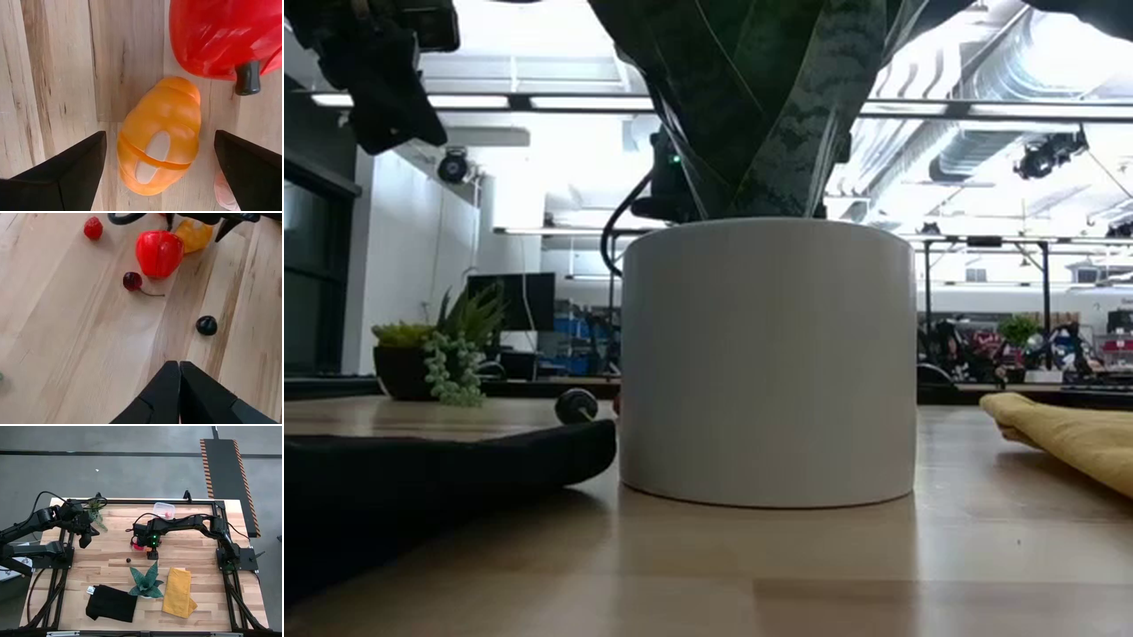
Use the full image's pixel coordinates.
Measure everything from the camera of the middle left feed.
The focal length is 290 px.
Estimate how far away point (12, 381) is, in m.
0.282
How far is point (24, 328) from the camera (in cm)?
30.2
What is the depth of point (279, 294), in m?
0.410
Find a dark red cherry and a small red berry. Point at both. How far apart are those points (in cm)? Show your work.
Dark red cherry: pixel (133, 280), depth ≈ 33.5 cm
Small red berry: pixel (94, 227), depth ≈ 34.4 cm
Difference across the image ≈ 8.1 cm
Depth difference = 34.4 − 33.5 = 0.9 cm
Straight-line distance = √(difference across the image² + depth difference²) = √(8.1² + 0.9²) = 8.1 cm
